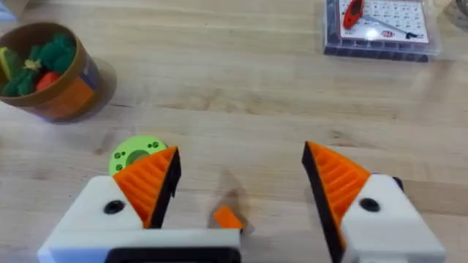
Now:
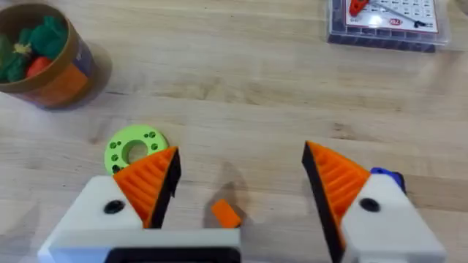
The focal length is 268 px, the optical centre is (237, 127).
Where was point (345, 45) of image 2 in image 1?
[341, 56]
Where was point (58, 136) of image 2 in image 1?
[64, 148]
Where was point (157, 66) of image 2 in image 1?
[160, 80]
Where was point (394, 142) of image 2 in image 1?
[392, 148]
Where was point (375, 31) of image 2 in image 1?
[369, 42]
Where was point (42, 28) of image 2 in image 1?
[52, 45]
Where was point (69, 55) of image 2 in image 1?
[76, 70]
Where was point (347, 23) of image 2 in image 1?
[342, 35]
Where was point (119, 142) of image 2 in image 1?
[123, 153]
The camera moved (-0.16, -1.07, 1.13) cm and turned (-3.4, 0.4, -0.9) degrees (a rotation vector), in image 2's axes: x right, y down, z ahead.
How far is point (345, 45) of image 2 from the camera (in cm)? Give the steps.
Same point in image 1: (341, 56)
Lens distortion: small
Corrected for the turn = (341, 56) rotated by (3.4, -0.4, 0.9) degrees = (342, 41)
Parallax in y = 41 - 45 = -4 px, too small to triangulate
Depth by eye ≈ 46.5 cm
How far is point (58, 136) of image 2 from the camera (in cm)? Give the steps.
Same point in image 1: (64, 148)
Lens distortion: small
Corrected for the turn = (64, 148) rotated by (3.4, -0.4, 0.9) degrees = (62, 129)
Parallax in y = 129 - 136 = -7 px, too small to triangulate
Depth by eye ≈ 41.4 cm
